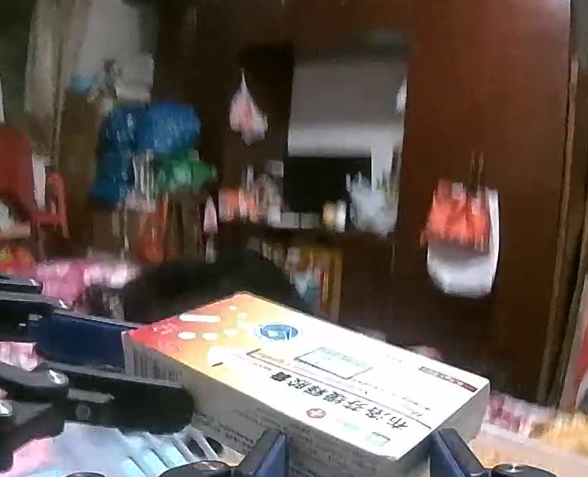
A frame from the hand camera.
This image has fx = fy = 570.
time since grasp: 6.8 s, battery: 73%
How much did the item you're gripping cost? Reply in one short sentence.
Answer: I can't tell its price from the photo.
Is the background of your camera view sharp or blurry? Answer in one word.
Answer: Blurry
Using depth, how far is the brown wardrobe at pixel x=480, y=142 from the spot at pixel x=8, y=78?
Answer: Around 2.83 meters.
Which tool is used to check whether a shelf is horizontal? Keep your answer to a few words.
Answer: A spirit level
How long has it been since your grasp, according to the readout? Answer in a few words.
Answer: 6.8 seconds
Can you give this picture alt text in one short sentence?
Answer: Black gripper fingers hold a white and orange medicine box in a cluttered room.
